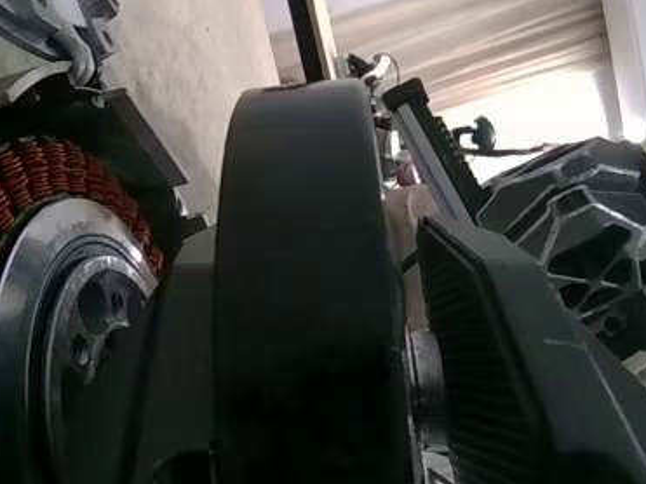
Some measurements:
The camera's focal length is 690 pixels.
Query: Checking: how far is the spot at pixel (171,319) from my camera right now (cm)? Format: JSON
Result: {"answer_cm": 7.5}
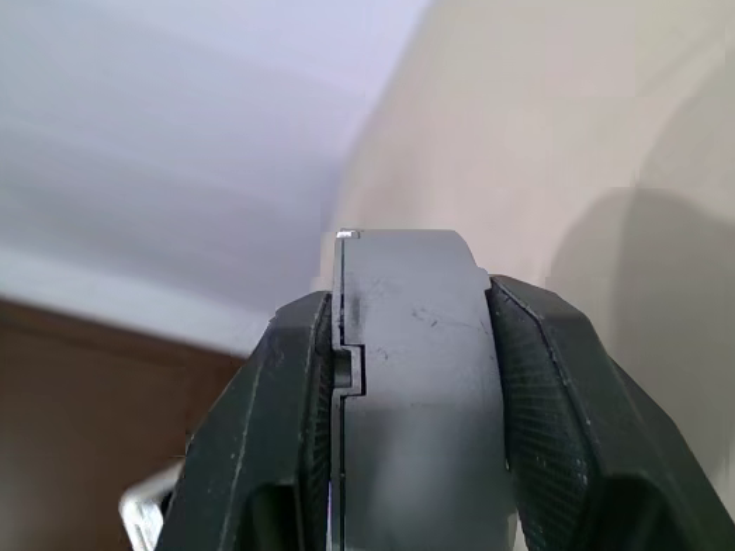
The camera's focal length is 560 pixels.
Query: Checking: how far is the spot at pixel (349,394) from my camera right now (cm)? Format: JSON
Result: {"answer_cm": 8.0}
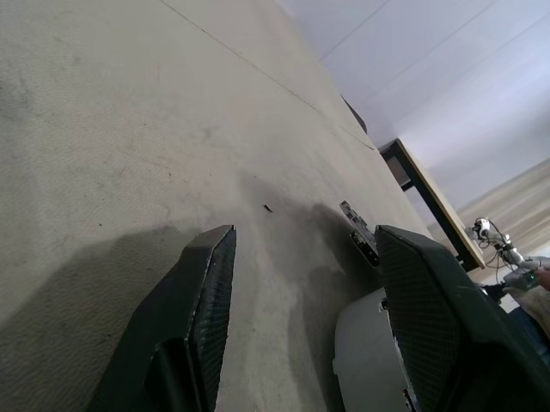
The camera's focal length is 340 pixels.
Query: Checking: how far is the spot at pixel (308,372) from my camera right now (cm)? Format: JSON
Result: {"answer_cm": 12.7}
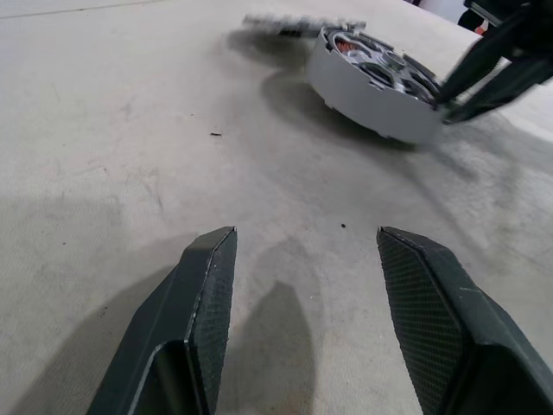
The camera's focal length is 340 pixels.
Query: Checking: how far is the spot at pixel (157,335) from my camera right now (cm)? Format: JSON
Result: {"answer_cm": 6.1}
